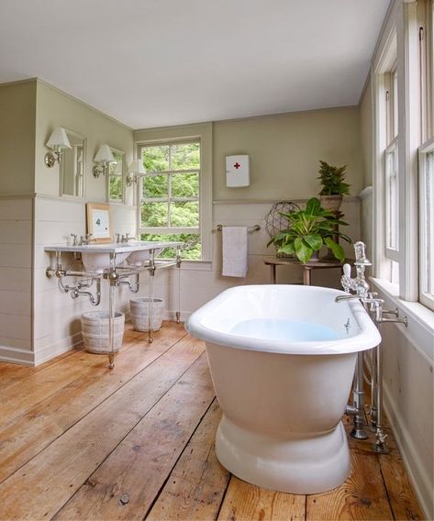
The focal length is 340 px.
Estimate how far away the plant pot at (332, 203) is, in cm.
300.0
